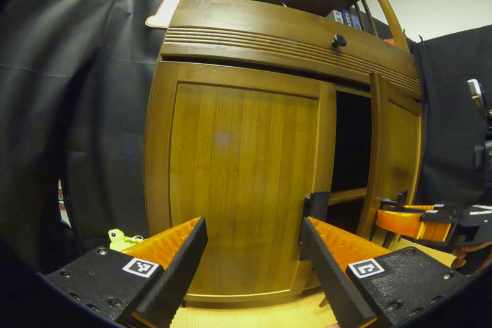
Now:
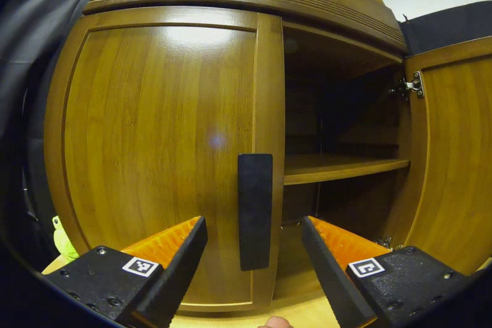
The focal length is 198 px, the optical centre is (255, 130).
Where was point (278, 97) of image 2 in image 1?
[331, 151]
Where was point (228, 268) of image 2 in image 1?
[283, 264]
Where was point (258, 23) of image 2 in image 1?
[320, 92]
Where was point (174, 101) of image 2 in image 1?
[265, 156]
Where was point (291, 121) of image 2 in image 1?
hidden
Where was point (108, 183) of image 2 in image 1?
[211, 213]
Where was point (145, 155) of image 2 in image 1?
[244, 192]
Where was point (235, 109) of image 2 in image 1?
[304, 160]
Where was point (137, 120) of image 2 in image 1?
[238, 169]
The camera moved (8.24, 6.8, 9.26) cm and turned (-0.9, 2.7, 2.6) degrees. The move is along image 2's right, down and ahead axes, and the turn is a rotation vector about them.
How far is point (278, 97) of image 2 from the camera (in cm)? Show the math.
In image 1: (331, 151)
Lens distortion: too large to triangulate
Depth by eye ≈ 20.7 cm
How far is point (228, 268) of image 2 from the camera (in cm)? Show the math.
In image 1: (283, 264)
Lens distortion: too large to triangulate
Depth by eye ≈ 18.4 cm
